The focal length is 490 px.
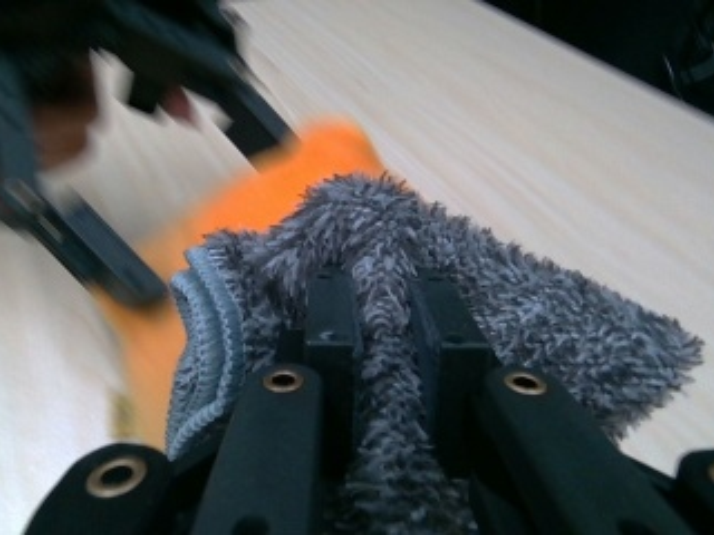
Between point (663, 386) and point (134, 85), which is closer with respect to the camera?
point (663, 386)

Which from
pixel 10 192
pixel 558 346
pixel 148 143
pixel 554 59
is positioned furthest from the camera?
pixel 554 59

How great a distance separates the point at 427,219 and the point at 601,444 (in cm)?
8.4

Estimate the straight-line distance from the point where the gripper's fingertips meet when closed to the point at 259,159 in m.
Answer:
0.096

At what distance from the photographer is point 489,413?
0.068 metres

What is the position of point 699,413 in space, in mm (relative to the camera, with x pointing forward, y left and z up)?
(239, -162, -69)

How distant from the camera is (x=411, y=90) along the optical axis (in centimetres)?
43.3

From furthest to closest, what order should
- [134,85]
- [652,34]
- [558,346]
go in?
[652,34], [134,85], [558,346]

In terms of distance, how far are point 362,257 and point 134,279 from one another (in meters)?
0.068

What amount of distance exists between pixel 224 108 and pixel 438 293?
0.419 feet

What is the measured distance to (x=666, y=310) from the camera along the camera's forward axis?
28.3 cm

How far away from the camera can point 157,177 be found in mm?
314

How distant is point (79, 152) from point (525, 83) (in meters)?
0.402

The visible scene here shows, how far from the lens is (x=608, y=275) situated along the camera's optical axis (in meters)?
0.298

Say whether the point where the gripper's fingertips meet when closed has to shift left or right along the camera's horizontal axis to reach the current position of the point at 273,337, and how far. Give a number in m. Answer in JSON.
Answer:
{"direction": "left", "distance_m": 0.019}

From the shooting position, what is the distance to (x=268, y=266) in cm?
11.5

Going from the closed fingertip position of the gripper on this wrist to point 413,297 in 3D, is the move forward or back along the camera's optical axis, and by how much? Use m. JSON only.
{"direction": "back", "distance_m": 0.018}

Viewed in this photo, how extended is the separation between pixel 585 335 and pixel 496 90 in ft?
1.315

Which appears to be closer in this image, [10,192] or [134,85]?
[10,192]

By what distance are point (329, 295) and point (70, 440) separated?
0.167 metres

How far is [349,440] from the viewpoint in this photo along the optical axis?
78 mm

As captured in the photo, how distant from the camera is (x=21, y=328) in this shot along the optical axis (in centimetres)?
22.5

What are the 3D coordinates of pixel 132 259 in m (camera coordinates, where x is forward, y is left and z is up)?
(0.137, 0.065, 0.002)

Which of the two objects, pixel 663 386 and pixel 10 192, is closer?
pixel 663 386

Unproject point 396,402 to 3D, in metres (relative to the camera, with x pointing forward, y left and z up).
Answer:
(0.085, -0.007, -0.024)

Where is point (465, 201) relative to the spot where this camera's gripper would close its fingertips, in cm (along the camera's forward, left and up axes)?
(21.8, -7.0, 5.1)

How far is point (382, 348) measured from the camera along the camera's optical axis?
0.091m
